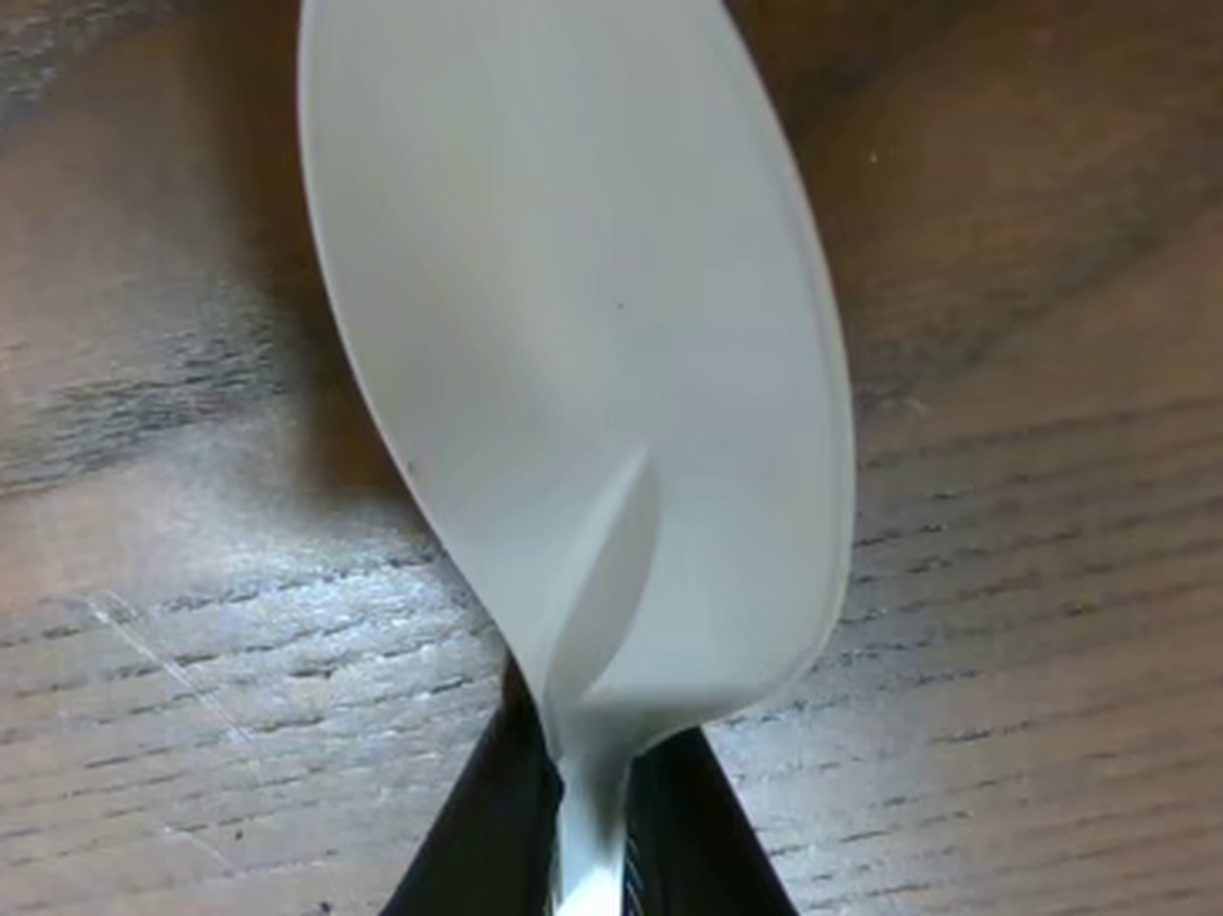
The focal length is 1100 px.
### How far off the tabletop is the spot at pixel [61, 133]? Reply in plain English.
Measured up from the tabletop, the spot at pixel [61, 133] is at 0.000 meters.

